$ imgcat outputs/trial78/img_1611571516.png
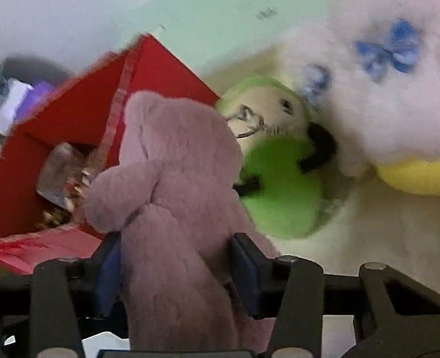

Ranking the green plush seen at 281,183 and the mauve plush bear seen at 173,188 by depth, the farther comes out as the green plush.
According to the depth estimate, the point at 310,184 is 252 millimetres from the camera.
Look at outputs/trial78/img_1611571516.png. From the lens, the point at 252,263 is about 110 millimetres away.
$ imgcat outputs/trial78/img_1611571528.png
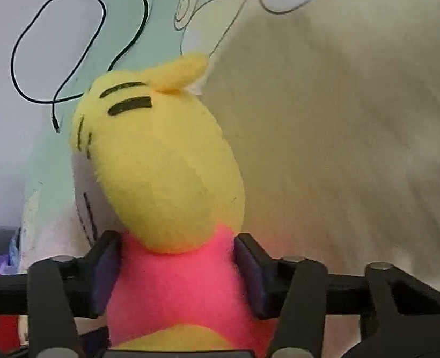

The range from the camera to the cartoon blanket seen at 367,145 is 162 millimetres.
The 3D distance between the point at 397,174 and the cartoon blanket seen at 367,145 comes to 21 millimetres.
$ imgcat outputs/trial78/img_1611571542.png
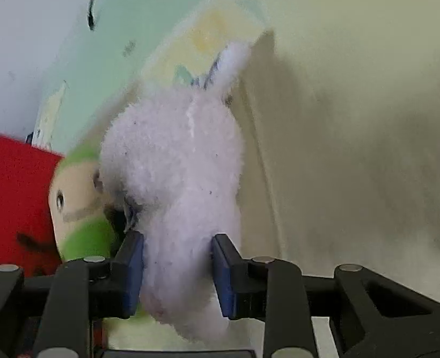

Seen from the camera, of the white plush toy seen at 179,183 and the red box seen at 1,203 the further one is the red box.
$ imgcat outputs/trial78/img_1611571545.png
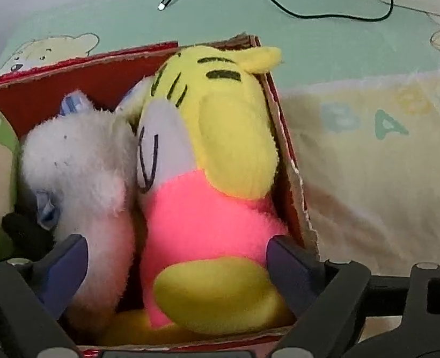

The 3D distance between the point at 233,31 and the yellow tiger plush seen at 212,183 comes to 354 millimetres.
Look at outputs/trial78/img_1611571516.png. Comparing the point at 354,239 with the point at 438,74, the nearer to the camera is the point at 438,74.
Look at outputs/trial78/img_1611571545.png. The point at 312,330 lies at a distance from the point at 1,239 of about 169 millimetres.
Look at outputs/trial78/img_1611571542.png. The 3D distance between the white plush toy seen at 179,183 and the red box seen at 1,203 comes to 219 millimetres.
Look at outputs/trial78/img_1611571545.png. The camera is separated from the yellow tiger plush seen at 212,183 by 185 millimetres.
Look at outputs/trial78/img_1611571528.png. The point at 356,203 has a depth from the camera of 162 millimetres.
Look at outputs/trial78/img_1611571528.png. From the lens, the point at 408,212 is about 141 millimetres away.
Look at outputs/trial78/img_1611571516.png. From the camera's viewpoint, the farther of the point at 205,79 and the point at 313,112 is the point at 205,79.
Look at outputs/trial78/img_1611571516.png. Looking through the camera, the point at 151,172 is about 143 millimetres away.
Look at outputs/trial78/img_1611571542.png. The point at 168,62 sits 356 millimetres from the camera.
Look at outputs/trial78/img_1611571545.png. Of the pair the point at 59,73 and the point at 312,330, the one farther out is the point at 59,73.
